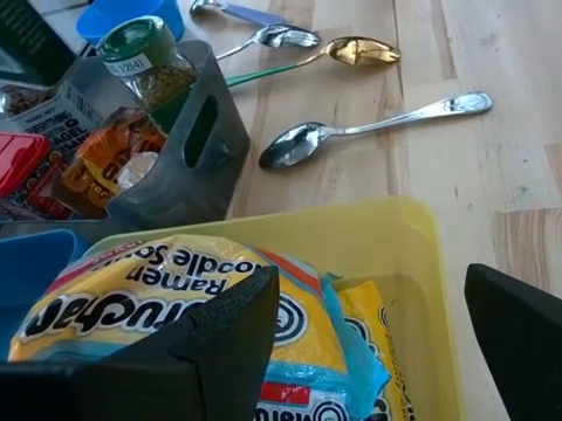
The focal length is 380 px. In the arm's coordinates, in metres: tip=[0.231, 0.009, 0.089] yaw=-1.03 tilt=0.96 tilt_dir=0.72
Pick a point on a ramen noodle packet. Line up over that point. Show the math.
Ramen noodle packet: at (123, 291)
Where the gripper would land: (408, 362)
Gap right in the image ≈ -0.088 m
Gap up in the image ≈ 0.005 m
Image right, in the arm's axes = (cos(yaw), sin(yaw)) = (cos(-1.03), sin(-1.03)) = (0.515, -0.857)
Image up, in the arm's axes = (-sin(yaw), cos(yaw)) = (0.857, 0.515)
Move = gap right × image right + gap up × image up = -0.088 × (0.515, -0.857) + 0.005 × (0.857, 0.515) = (-0.041, 0.078) m
New position = tip + move = (0.231, 0.009) + (-0.041, 0.078) = (0.190, 0.087) m
Distance to move = √((-0.041)² + 0.078²) = 0.088 m
Lined up before moving (within 0.02 m)? 0.088 ≥ 0.02, so no
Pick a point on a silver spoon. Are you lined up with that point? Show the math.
Silver spoon: at (297, 142)
Where the gripper would land: (408, 362)
Gap right in the image ≈ -0.068 m
Gap up in the image ≈ 0.163 m
Image right, in the arm's axes = (cos(yaw), sin(yaw)) = (cos(-1.03), sin(-1.03)) = (0.515, -0.857)
Image up, in the arm's axes = (-sin(yaw), cos(yaw)) = (0.857, 0.515)
Move = gap right × image right + gap up × image up = -0.068 × (0.515, -0.857) + 0.163 × (0.857, 0.515) = (0.105, 0.142) m
New position = tip + move = (0.231, 0.009) + (0.105, 0.142) = (0.336, 0.151) m
Distance to move = √(0.105² + 0.142²) = 0.177 m
Lined up (within 0.02 m)? 0.177 ≥ 0.02, so no
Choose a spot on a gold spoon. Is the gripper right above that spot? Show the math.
Gold spoon: at (353, 50)
Where the gripper would land: (408, 362)
Gap right in the image ≈ -0.022 m
Gap up in the image ≈ 0.258 m
Image right, in the arm's axes = (cos(yaw), sin(yaw)) = (cos(-1.03), sin(-1.03)) = (0.515, -0.857)
Image up, in the arm's axes = (-sin(yaw), cos(yaw)) = (0.857, 0.515)
Move = gap right × image right + gap up × image up = -0.022 × (0.515, -0.857) + 0.258 × (0.857, 0.515) = (0.210, 0.152) m
New position = tip + move = (0.231, 0.009) + (0.210, 0.152) = (0.441, 0.161) m
Distance to move = √(0.210² + 0.152²) = 0.259 m
Lined up (within 0.02 m)? 0.259 ≥ 0.02, so no
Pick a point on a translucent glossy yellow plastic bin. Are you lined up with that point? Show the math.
Translucent glossy yellow plastic bin: at (368, 240)
Where the gripper would land: (408, 362)
Gap right in the image ≈ -0.012 m
Gap up in the image ≈ 0.053 m
Image right, in the arm's axes = (cos(yaw), sin(yaw)) = (cos(-1.03), sin(-1.03)) = (0.515, -0.857)
Image up, in the arm's axes = (-sin(yaw), cos(yaw)) = (0.857, 0.515)
Move = gap right × image right + gap up × image up = -0.012 × (0.515, -0.857) + 0.053 × (0.857, 0.515) = (0.039, 0.038) m
New position = tip + move = (0.231, 0.009) + (0.039, 0.038) = (0.270, 0.047) m
Distance to move = √(0.039² + 0.038²) = 0.054 m
Lined up (within 0.02 m)? 0.054 ≥ 0.02, so no
